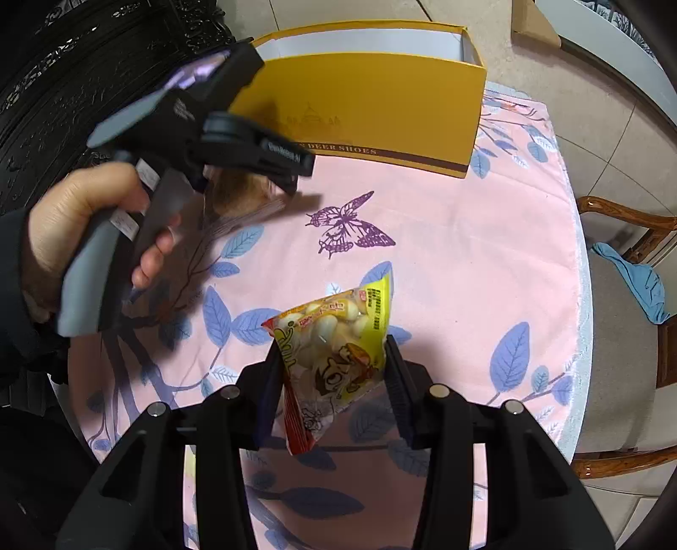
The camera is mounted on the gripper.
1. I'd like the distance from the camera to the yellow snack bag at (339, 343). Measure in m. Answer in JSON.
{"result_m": 0.107}
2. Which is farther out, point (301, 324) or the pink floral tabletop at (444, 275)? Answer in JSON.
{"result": "pink floral tabletop at (444, 275)"}
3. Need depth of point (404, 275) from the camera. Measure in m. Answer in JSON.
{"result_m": 0.188}
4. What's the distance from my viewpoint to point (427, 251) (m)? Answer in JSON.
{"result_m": 0.193}
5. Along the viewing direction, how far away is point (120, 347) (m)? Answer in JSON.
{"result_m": 0.198}
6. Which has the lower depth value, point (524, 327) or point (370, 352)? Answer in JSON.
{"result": "point (370, 352)"}
